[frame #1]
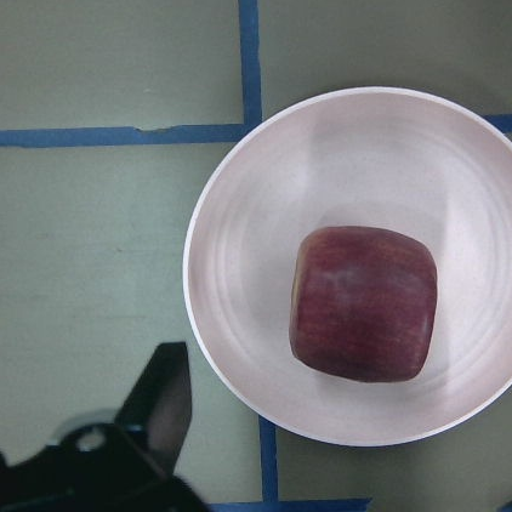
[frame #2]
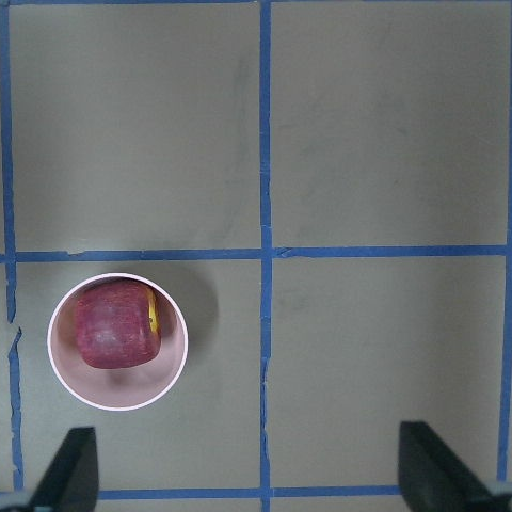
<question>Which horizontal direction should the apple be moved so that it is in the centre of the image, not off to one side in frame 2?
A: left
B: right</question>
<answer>B</answer>
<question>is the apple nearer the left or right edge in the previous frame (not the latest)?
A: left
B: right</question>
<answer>B</answer>
